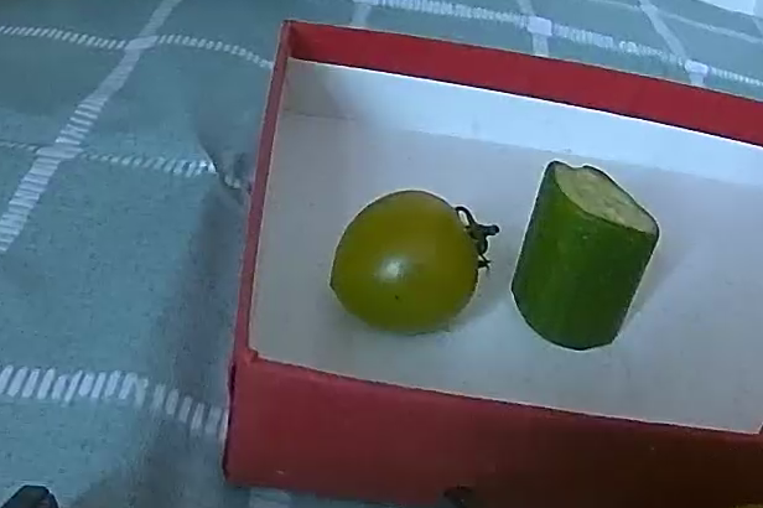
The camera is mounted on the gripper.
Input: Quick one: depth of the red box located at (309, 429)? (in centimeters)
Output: Somewhere near 17.5 centimeters.
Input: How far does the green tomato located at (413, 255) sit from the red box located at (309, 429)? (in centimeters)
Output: Looks like 5.9 centimeters.
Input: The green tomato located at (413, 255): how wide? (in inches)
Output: It's about 1.4 inches across.
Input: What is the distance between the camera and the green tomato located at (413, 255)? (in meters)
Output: I'd say 0.215 meters.
